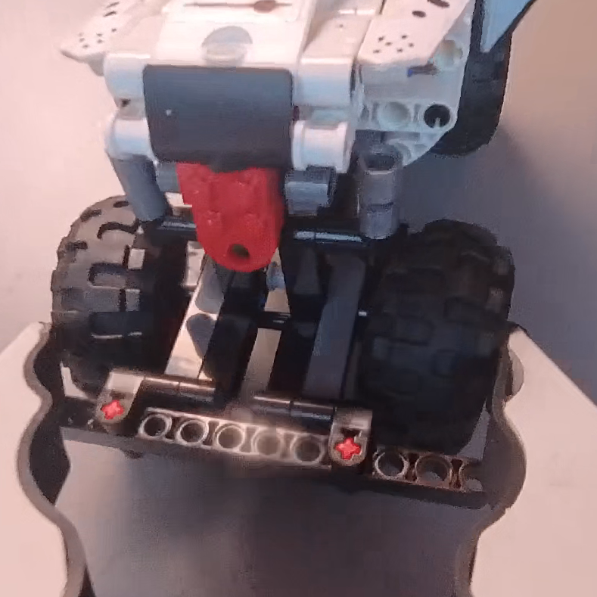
Query: How much is the distance from the point at (477, 29) to the point at (115, 289), in mm?
Result: Estimated: 98 mm.
Query: Let me know the depth of the point at (477, 29). Use mm.
Result: Close to 147 mm.
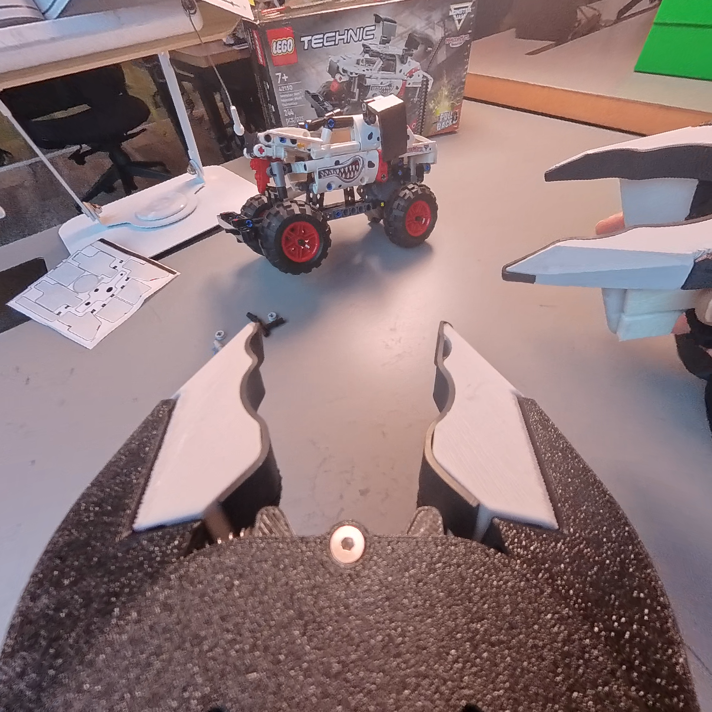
Query: How much is the distance from the point at (555, 24) to the point at (306, 300), in mm?
Result: Estimated: 850 mm.
Query: Let me know the depth of the point at (205, 257). Use mm.
Result: Close to 321 mm.
